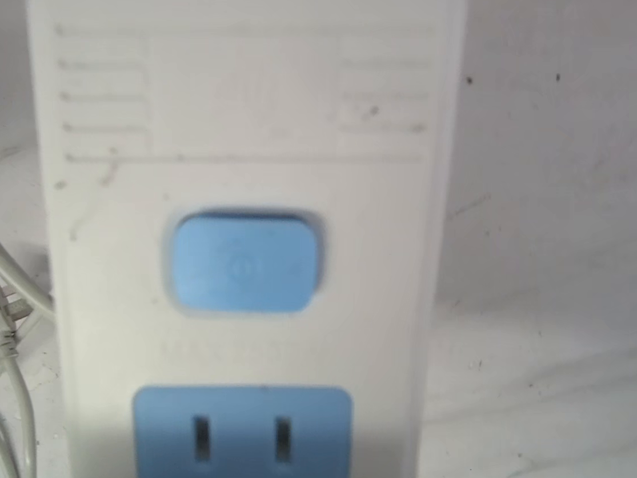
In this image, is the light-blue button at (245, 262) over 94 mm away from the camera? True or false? False.
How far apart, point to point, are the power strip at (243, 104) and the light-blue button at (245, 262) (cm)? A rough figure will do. 2 cm.
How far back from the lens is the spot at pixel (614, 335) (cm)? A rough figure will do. 25 cm.
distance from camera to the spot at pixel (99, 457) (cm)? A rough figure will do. 6 cm.
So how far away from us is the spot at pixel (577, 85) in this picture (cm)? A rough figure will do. 27 cm.
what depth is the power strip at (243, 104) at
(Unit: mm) 54 mm.
